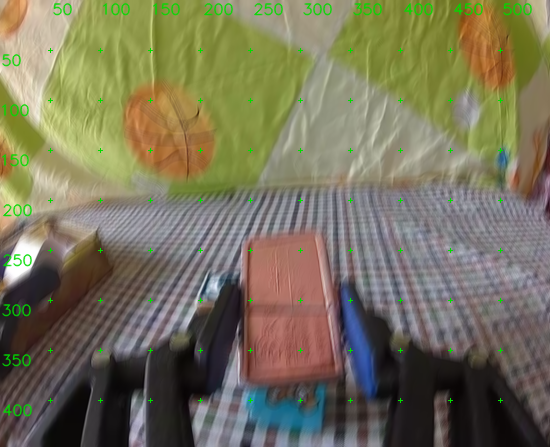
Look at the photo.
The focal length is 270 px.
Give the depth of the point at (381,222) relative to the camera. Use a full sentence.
The point at (381,222) has a depth from the camera of 32.5 cm.
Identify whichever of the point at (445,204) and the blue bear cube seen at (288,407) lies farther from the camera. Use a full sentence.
Of the point at (445,204) and the blue bear cube seen at (288,407), the camera is farther from the point at (445,204).
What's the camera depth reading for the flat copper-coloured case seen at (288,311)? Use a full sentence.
Judging by eye, the flat copper-coloured case seen at (288,311) is 10.8 cm from the camera.
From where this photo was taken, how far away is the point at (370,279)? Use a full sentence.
In this image, the depth of the point at (370,279) is roughly 24.2 cm.
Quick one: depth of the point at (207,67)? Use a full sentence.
Measured from the camera, the point at (207,67) is 33.5 cm away.
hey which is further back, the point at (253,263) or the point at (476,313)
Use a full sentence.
Given the point at (253,263) and the point at (476,313), the farther one from the lens is the point at (476,313).
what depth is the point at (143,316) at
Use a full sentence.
Looking through the camera, the point at (143,316) is about 22.4 cm away.
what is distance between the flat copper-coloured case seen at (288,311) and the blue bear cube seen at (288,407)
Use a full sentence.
The direct distance between the flat copper-coloured case seen at (288,311) and the blue bear cube seen at (288,407) works out to 5.9 cm.
